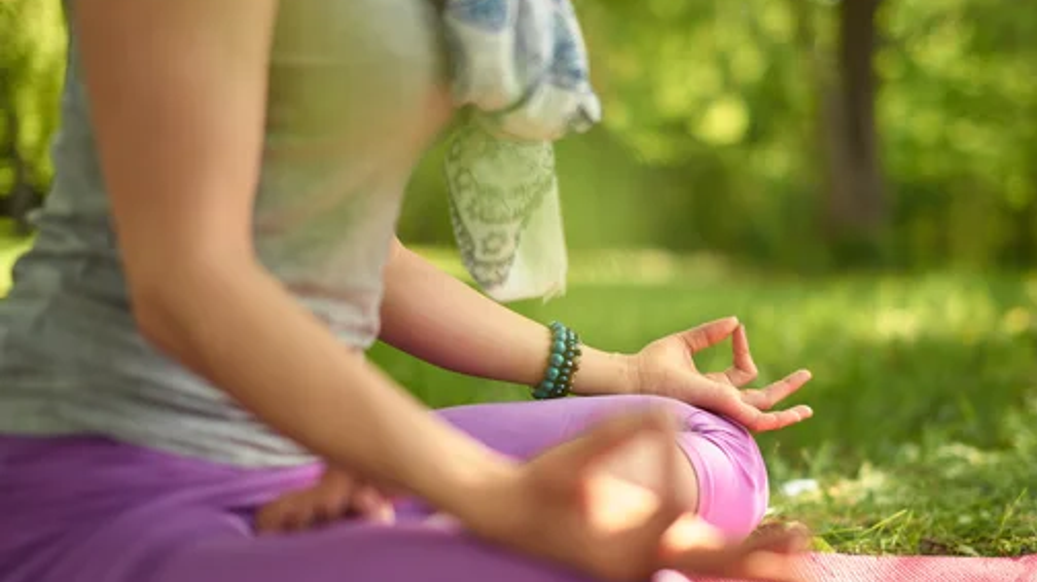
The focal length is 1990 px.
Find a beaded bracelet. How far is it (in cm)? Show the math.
Pixel: (558, 365)
Edge pixels: (548, 399), (568, 328)
Size in pixels = √((568 − 548)² + (399 − 328)²) = 74 px
Actual size ≈ 6.3 cm
Distance = focal length × actual size ÷ size in pixels = 1990 × 6.3 ÷ 74 = 169.4 cm
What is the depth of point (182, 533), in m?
1.247
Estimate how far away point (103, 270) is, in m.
1.296
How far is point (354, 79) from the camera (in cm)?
128.1
